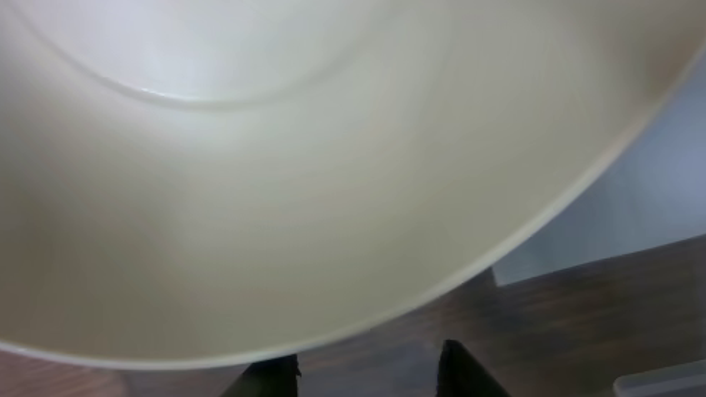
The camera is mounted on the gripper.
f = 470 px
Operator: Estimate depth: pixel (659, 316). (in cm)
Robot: 13.6 cm
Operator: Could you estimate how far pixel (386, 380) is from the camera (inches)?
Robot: 6.0 in
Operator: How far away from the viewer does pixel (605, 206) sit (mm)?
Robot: 130 mm
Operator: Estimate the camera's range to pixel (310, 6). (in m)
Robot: 0.125 m
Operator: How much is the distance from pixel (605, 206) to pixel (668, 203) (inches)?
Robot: 0.7 in
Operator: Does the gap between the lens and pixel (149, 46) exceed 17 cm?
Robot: no
